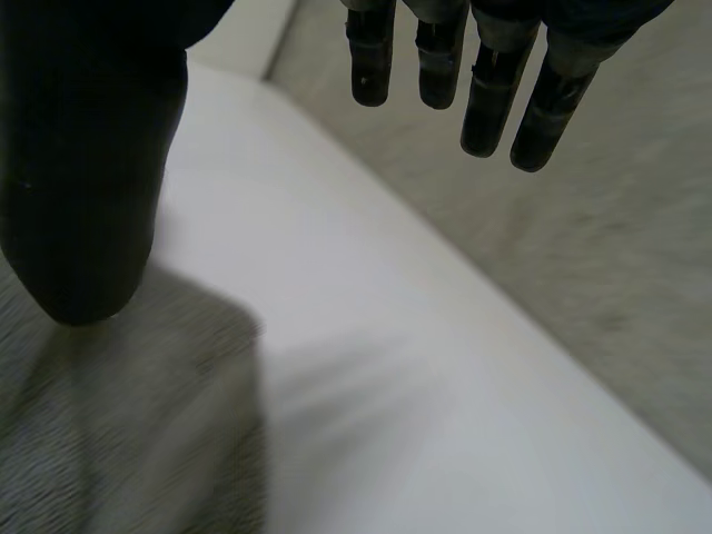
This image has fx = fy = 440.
the spot at (571, 467) depth: 38.6 cm.
closest between the spot at (622, 108) and the spot at (224, 225): The spot at (224, 225).
Euclidean distance the spot at (224, 225) to the spot at (622, 108): 49.3 cm.
deeper of the spot at (408, 304) and the spot at (340, 90): The spot at (340, 90).
the spot at (228, 225) distance from the spot at (408, 304): 20.5 cm.
the spot at (541, 184) observed depth: 60.1 cm.
the spot at (228, 225) range from camera: 42.3 cm.
straight-line distance the spot at (571, 467) to the spot at (541, 184): 36.8 cm.
